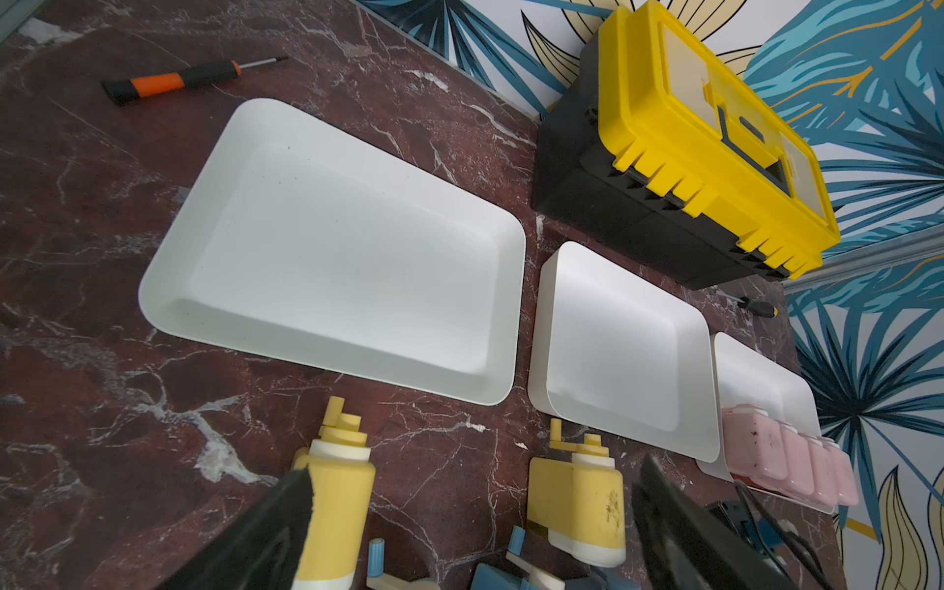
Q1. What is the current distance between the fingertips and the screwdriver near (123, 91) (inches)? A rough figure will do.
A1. 14 in away.

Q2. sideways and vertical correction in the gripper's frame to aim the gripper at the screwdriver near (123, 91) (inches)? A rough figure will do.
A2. You'd move 10 in left and 4 in up.

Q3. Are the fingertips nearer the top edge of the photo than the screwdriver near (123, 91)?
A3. No.

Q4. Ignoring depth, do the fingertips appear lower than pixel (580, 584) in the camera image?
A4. No.

